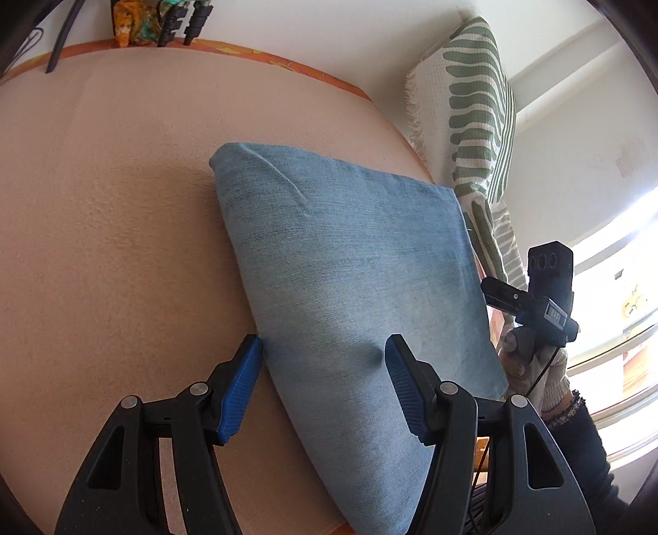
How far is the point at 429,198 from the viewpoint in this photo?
0.674 feet

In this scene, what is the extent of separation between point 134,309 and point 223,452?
0.081 meters

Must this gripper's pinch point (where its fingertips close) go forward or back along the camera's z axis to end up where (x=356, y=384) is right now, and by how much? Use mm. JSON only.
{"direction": "back", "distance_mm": 22}

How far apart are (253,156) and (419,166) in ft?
1.303

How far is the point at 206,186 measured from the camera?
0.151 metres

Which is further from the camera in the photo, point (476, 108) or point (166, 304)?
point (476, 108)

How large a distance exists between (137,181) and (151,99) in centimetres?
10.0

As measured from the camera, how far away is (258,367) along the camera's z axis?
10.4cm

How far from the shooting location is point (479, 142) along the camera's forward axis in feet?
1.300

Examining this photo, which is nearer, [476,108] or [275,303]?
[275,303]

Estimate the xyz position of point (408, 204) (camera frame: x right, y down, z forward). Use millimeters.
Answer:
(66, -54, 186)

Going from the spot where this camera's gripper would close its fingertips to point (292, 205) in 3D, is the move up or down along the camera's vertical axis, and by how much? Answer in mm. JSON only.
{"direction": "up", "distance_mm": 69}

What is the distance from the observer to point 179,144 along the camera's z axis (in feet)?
0.485

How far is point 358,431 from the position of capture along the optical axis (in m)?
0.101

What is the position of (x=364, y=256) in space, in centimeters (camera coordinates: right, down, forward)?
(2.2, -1.0, 14.0)

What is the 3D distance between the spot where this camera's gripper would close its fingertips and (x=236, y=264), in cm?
6.7

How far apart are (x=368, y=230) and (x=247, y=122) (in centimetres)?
16.0

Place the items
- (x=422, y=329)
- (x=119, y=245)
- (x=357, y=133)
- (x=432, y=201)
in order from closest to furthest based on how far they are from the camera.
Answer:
(x=119, y=245) → (x=422, y=329) → (x=432, y=201) → (x=357, y=133)

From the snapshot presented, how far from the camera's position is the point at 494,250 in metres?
0.429

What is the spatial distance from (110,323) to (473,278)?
27.3cm

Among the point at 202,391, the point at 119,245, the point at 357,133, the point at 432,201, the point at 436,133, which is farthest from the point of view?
the point at 436,133

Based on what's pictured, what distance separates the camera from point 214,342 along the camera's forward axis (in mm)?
116

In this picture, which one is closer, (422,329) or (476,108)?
(422,329)

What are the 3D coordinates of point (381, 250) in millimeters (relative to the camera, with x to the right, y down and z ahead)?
(34, -14, 150)

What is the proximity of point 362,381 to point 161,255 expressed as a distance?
0.122 m

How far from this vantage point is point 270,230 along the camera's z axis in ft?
0.385

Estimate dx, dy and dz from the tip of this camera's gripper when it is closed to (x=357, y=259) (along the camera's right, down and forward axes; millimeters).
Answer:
(18, -43, 5)
